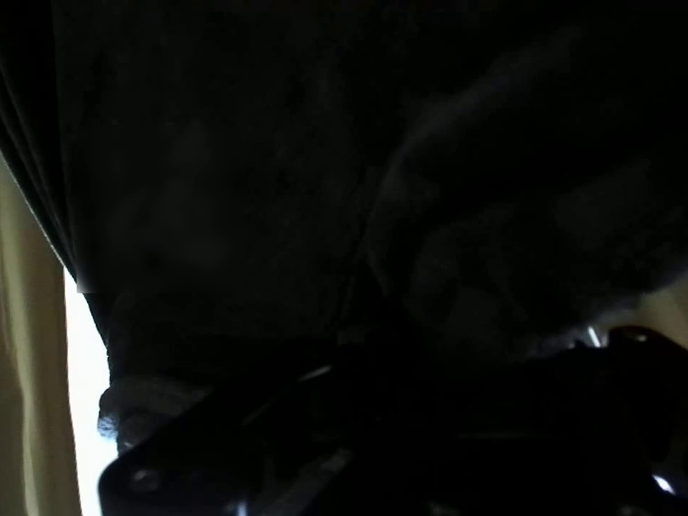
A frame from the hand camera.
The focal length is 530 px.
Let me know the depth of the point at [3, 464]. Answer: 0.853 m
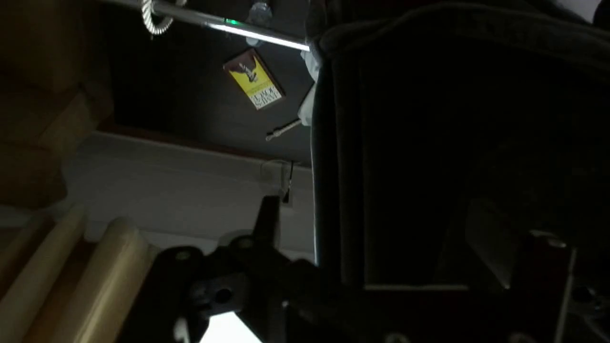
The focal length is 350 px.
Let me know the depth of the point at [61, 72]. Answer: 1.041 m
